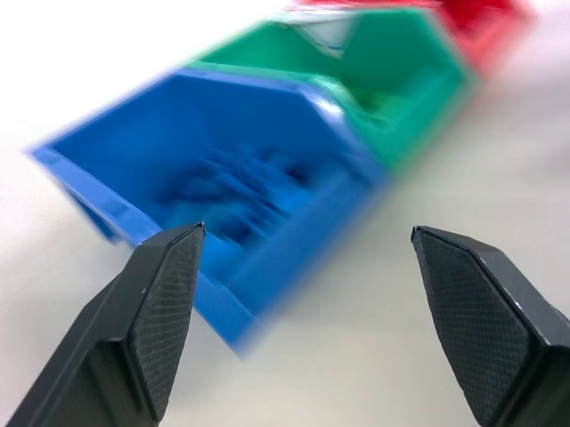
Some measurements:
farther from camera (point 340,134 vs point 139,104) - point 139,104
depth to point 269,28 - 31.2 centimeters
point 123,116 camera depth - 24.0 centimeters
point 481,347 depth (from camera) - 6.9 centimeters
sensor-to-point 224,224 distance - 22.2 centimeters
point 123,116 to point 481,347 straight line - 24.6 centimeters
